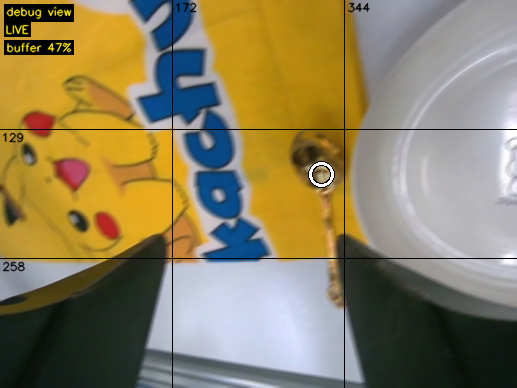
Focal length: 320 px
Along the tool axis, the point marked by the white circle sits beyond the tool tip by 6.4 centimetres.
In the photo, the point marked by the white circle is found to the right of the gripper.
